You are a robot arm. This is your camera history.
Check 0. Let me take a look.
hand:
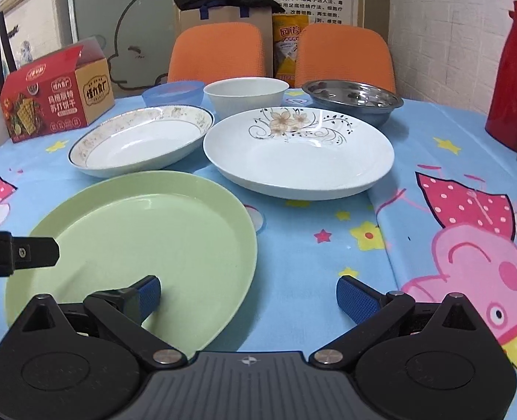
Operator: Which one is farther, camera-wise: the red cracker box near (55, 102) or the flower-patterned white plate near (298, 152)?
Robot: the red cracker box
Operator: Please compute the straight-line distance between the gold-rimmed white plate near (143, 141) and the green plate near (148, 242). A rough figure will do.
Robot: approx. 186 mm
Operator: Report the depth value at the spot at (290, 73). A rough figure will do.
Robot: approx. 1141 mm
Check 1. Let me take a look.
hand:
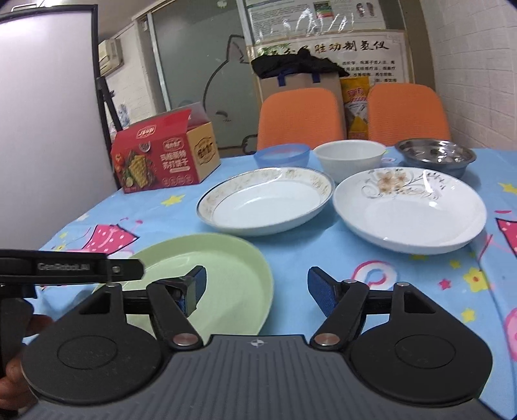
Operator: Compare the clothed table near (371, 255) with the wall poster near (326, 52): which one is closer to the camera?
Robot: the clothed table
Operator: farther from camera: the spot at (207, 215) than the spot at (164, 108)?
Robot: no
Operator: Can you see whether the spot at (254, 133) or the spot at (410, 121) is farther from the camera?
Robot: the spot at (254, 133)
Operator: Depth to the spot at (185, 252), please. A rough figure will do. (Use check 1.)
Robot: approx. 244 mm
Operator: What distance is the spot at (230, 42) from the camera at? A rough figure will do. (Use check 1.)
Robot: approx. 1253 mm
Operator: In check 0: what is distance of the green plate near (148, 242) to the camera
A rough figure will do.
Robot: approx. 184 mm
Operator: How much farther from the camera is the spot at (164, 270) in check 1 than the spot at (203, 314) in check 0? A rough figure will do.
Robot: 91 mm
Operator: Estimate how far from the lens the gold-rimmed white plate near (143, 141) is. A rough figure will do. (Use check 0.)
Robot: approx. 319 mm
